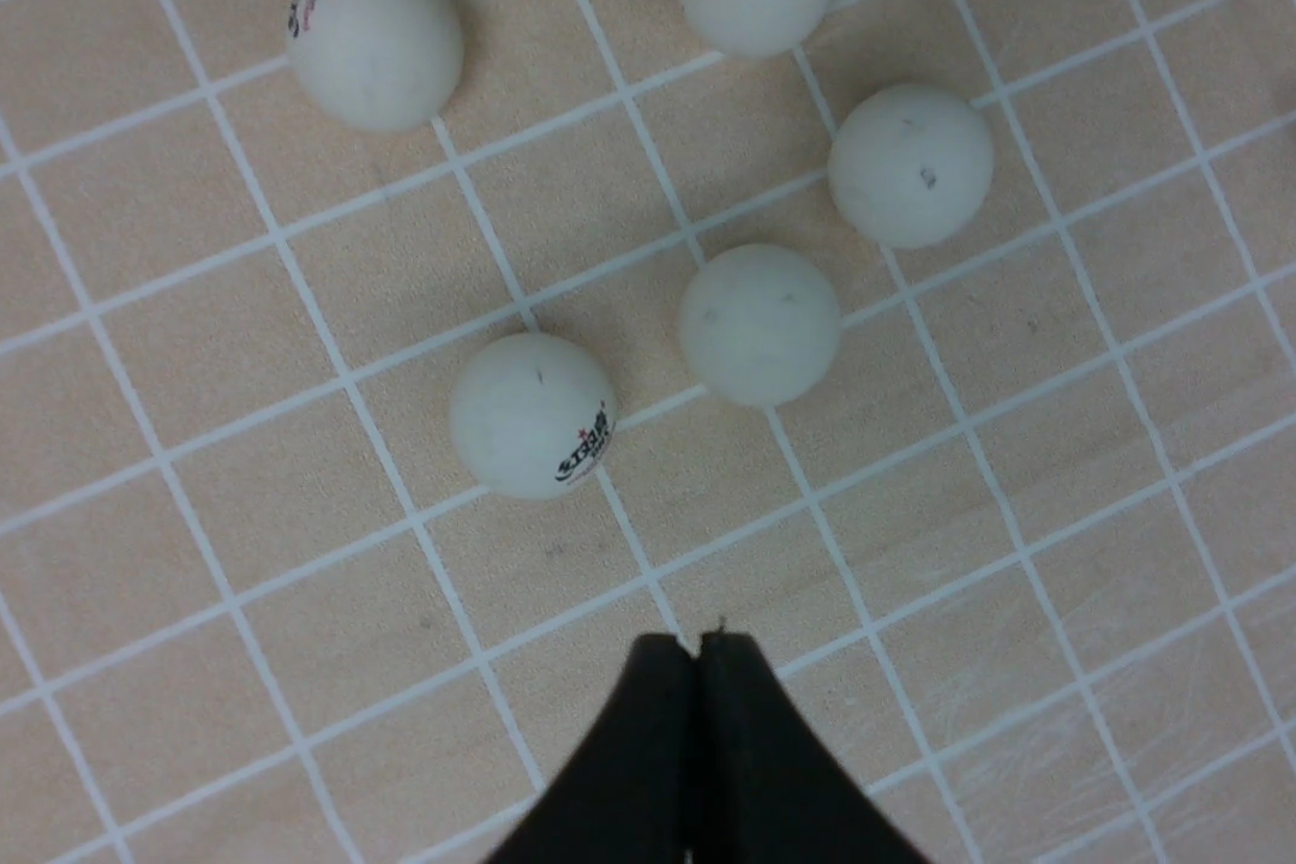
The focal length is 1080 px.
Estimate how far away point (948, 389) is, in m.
0.295
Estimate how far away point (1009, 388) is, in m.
0.298
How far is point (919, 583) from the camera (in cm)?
29.3
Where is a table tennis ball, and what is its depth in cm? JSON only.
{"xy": [912, 154], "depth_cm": 25.6}
